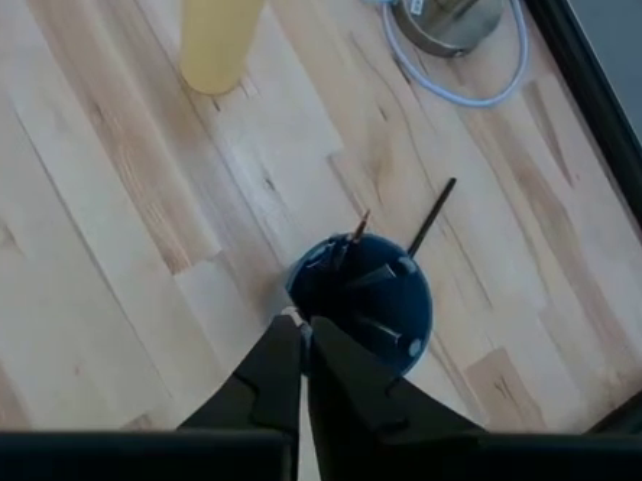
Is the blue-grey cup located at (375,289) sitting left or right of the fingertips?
right
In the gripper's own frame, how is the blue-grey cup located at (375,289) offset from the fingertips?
right 2.3 inches; down 2.4 inches; forward 6.3 inches
